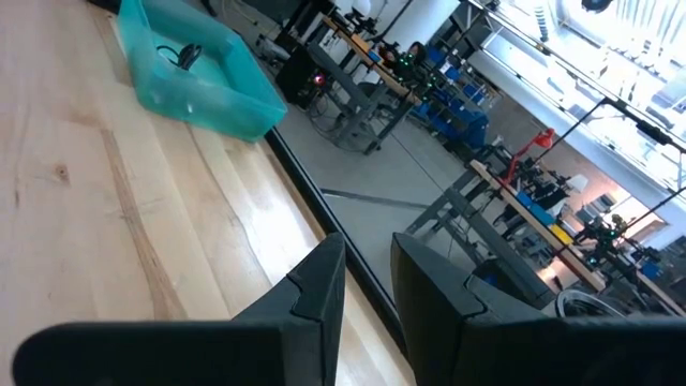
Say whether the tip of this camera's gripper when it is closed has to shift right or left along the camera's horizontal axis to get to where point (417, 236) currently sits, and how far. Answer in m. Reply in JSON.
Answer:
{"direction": "right", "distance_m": 0.647}

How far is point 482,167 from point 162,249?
9.046 ft

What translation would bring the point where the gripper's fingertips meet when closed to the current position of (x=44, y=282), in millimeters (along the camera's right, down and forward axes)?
(-188, 37, 98)

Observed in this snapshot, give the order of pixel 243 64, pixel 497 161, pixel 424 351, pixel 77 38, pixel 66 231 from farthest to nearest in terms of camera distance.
pixel 497 161 → pixel 243 64 → pixel 77 38 → pixel 66 231 → pixel 424 351

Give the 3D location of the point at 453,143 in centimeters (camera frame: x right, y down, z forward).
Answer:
(157.4, -65.0, 485.4)

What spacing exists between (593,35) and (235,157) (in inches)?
198.08

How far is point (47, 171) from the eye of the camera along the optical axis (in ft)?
0.856

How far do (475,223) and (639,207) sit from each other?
8.009 feet

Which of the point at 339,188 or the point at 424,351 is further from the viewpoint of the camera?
the point at 339,188

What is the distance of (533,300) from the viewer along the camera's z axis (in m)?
2.194

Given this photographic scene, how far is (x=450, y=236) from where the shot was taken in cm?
324.8

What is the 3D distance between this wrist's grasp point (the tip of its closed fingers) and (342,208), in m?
2.399

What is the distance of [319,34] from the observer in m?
3.785

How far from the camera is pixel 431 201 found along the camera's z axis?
4086 mm

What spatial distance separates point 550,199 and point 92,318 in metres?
3.047

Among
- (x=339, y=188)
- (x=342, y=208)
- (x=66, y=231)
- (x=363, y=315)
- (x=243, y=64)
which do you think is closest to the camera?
(x=66, y=231)

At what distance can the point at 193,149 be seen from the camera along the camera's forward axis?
40.4 cm

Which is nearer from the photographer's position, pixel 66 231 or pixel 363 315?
pixel 66 231

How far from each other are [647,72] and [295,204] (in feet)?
15.494

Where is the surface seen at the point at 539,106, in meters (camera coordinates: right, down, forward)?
(2.530, -1.057, 4.410)

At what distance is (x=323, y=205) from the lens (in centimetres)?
48.1

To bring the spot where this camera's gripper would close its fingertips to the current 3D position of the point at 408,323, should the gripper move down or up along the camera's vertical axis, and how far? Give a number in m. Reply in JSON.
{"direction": "down", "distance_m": 0.017}

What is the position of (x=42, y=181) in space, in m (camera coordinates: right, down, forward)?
(-0.218, -0.006, 0.252)

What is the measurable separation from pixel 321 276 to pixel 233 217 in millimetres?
309

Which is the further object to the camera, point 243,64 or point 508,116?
point 508,116

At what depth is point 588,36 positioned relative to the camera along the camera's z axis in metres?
4.065

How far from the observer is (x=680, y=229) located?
334.6cm
